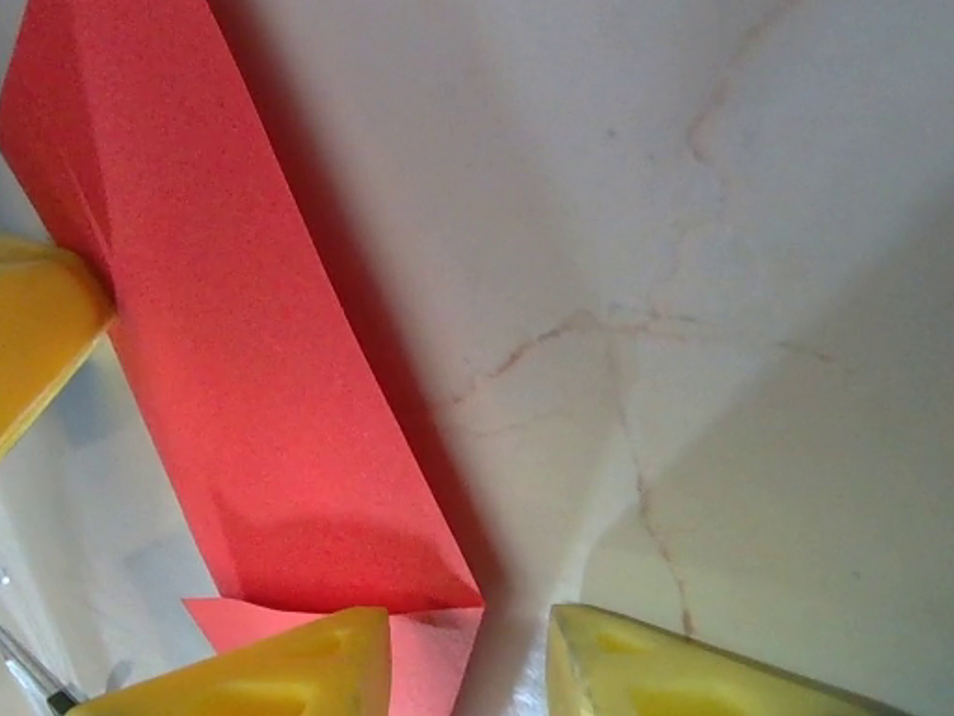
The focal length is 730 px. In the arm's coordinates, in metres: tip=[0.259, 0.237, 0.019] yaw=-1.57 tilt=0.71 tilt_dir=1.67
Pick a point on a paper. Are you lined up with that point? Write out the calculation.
Paper: pixel (131, 134)
Going straight down, the gripper lands at: (509, 605)
Offset right in the picture ~ -0.075 m
Offset up in the picture ~ 0.052 m
Picture right, in the arm's axes = (cos(yaw), sin(yaw)) = (cos(-1.57), sin(-1.57)) = (0.001, -1.000)
Picture up, in the arm's axes = (-sin(yaw), cos(yaw)) = (1.000, 0.001)
Move = offset right * picture right + offset up * picture up = -0.075 * (0.001, -1.000) + 0.052 * (1.000, 0.001) = (0.052, 0.075) m
Target = tip + move = (0.259, 0.237) + (0.052, 0.075) = (0.311, 0.312) m
Length of the move = sqrt(0.052**2 + 0.075**2) = 0.091 m
Lined up (within 0.02 m)? 0.091 >= 0.02, so no
